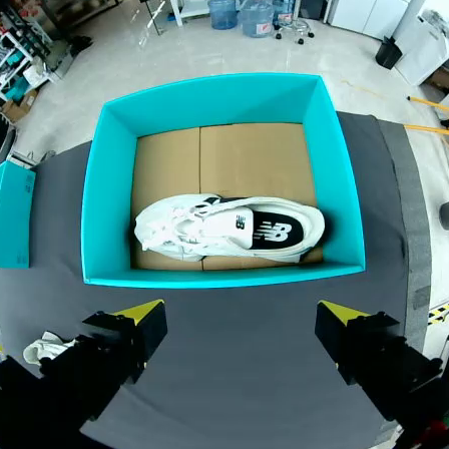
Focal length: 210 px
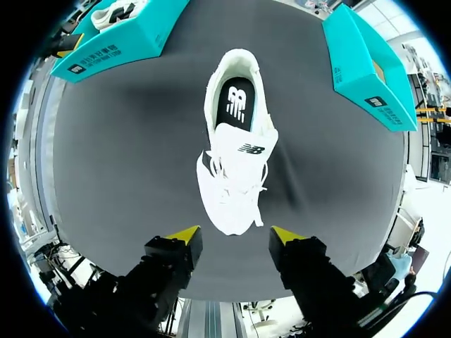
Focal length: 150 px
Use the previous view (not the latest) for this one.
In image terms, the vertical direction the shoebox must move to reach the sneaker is down.
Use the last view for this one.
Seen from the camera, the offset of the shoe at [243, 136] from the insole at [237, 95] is 0.7 centimeters right, 8.4 centimeters down and 5.4 centimeters back.
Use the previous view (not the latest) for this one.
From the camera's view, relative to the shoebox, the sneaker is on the left.
